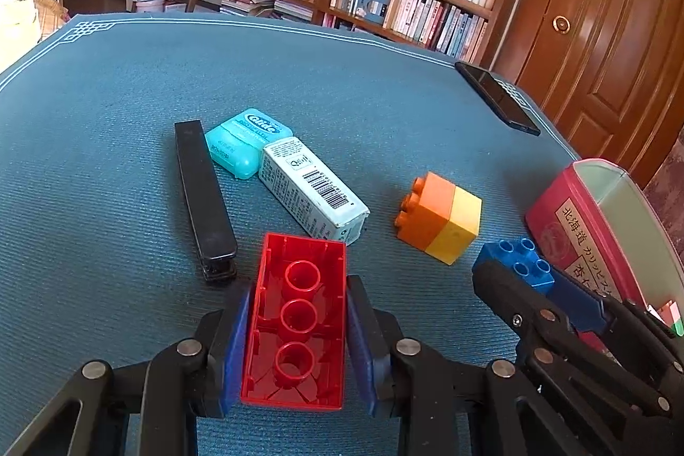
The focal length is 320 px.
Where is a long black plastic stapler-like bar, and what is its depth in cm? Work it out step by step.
Position in the image: (204, 198)
Opposite edges: (186, 208), (222, 198)
Size in the image = sqrt((222 - 186)^2 + (208 - 198)^2) = 37 px
True size: about 1.7 cm
Depth = focal length * true size / size in the image = 320 * 1.7 / 37 = 14.7 cm
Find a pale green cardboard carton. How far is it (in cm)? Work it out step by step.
Position in the image: (313, 191)
Opposite edges: (264, 147), (357, 239)
Size in the image = sqrt((357 - 264)^2 + (239 - 147)^2) = 131 px
True size: about 7.0 cm
Depth = focal length * true size / size in the image = 320 * 7.0 / 131 = 17.1 cm
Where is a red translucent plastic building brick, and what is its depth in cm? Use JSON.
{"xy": [297, 325], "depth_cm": 10.6}
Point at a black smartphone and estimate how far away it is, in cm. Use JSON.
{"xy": [498, 97], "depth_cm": 36.8}
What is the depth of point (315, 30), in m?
0.41
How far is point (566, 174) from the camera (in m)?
0.16
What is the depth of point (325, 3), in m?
1.32
